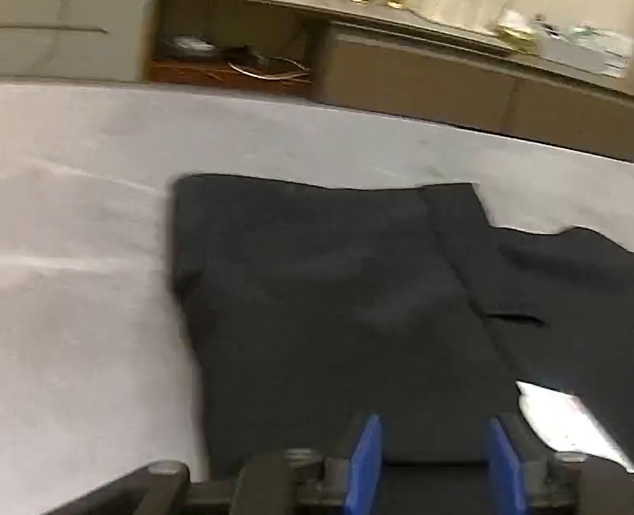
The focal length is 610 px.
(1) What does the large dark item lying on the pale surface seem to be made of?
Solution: Fabric
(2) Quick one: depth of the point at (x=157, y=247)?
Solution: 35.4cm.
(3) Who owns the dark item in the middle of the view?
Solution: The photo can't show who owns it.
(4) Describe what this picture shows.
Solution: A black piece of cloth, possibly a garment, lies on a pale grey surface in front of a gripper with blue-tipped fingers, with cabinets in the background.
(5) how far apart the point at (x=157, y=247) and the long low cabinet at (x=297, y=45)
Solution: 156.6cm.
